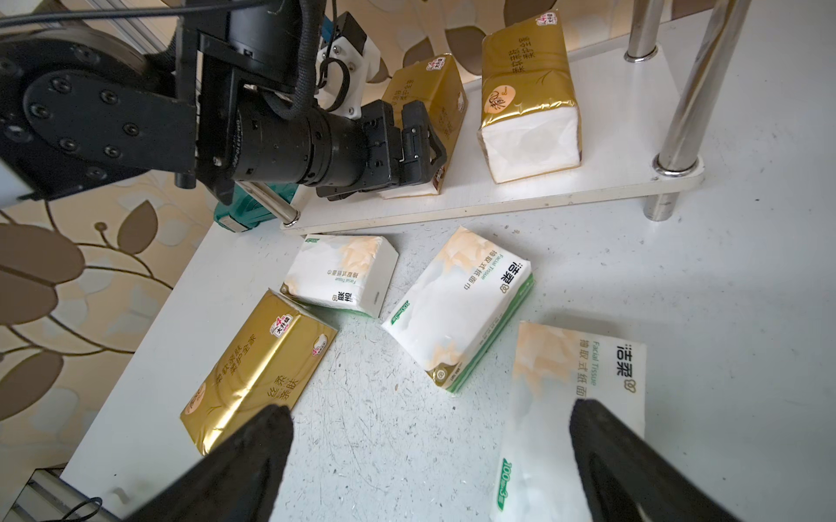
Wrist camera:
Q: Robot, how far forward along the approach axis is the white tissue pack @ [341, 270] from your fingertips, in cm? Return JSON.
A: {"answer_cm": 25.5}
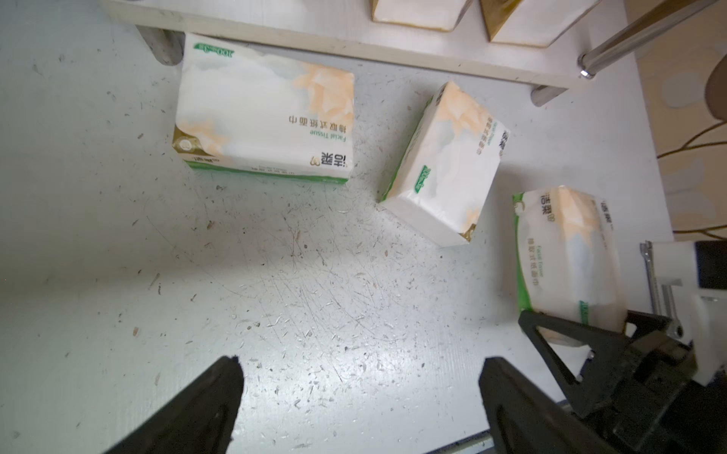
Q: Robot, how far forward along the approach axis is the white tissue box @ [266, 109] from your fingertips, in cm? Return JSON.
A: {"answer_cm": 15.1}
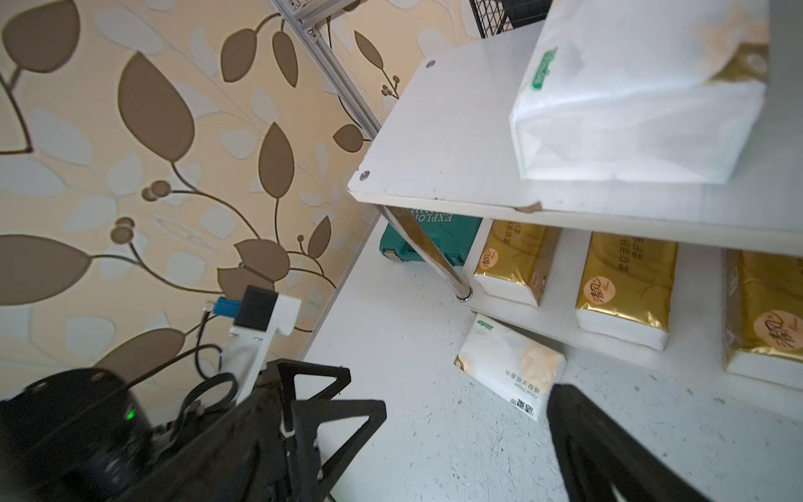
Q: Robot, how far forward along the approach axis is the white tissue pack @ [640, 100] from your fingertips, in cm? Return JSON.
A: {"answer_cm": 5.6}
